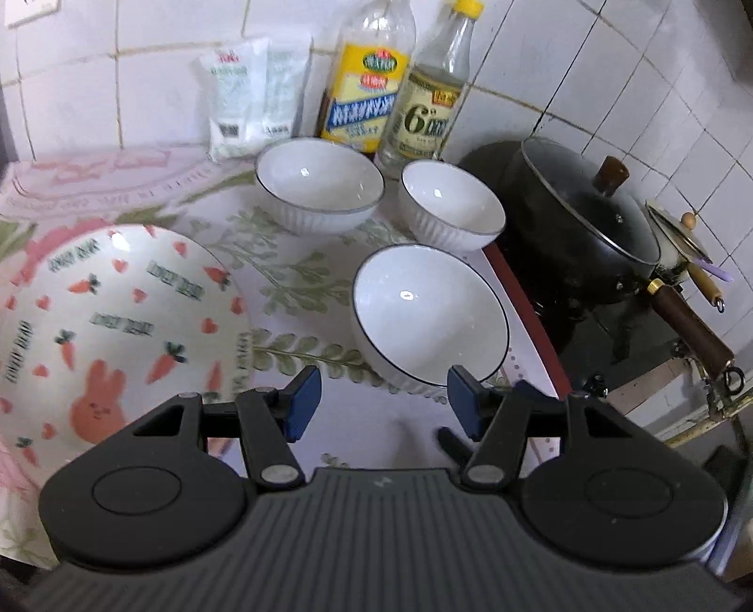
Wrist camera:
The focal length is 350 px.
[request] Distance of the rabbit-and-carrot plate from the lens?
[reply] 0.205 m.
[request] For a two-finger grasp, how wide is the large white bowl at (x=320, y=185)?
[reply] 0.115 m.
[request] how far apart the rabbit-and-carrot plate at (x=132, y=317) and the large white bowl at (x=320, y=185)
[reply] 0.222 m.
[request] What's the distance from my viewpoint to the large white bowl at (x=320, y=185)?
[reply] 0.346 m.
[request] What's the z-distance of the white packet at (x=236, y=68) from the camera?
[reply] 0.295 m.
